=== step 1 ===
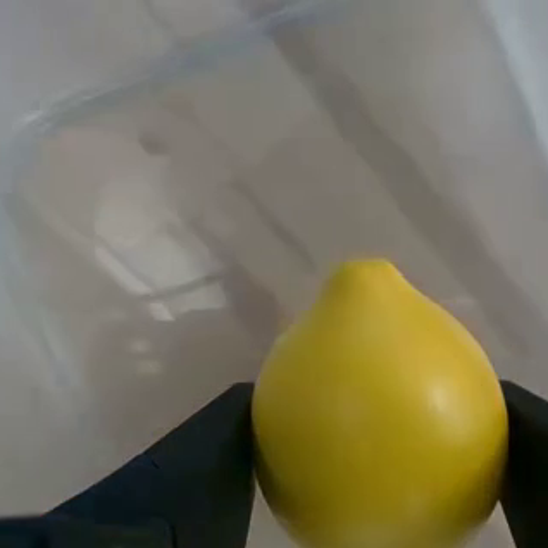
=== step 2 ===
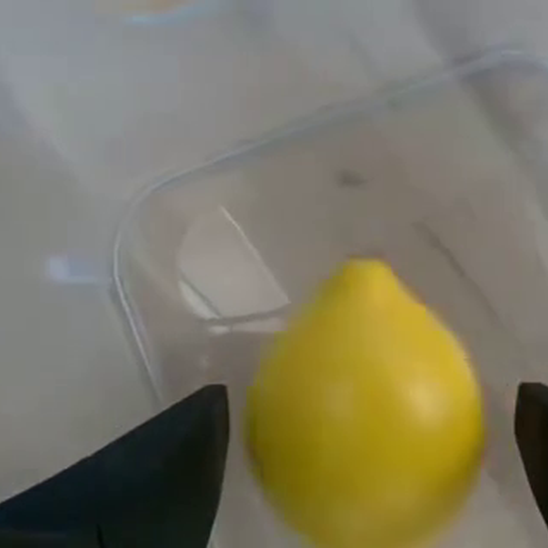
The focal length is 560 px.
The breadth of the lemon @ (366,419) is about 4.9cm.
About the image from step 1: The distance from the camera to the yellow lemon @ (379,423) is 7.9cm.
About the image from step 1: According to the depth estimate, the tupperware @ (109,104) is 12.1cm from the camera.
